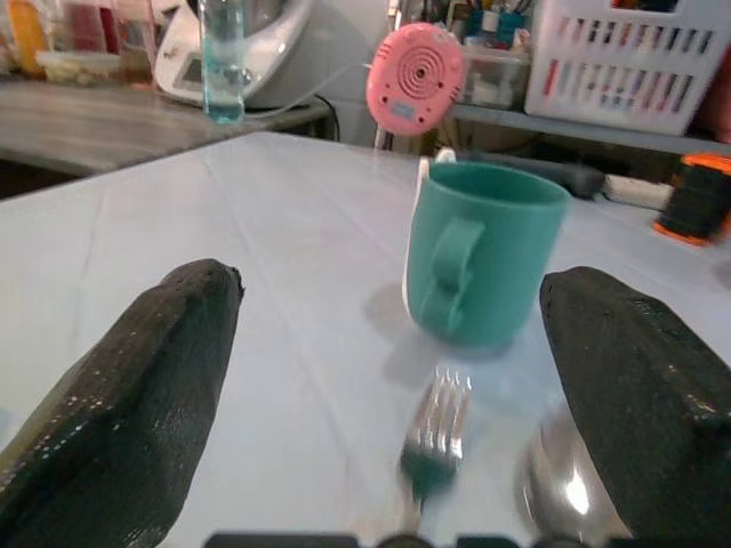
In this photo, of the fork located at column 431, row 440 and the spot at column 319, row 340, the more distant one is the spot at column 319, row 340.
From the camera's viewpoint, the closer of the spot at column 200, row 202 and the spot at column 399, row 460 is the spot at column 399, row 460.
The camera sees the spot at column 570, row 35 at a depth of 23.5 in.
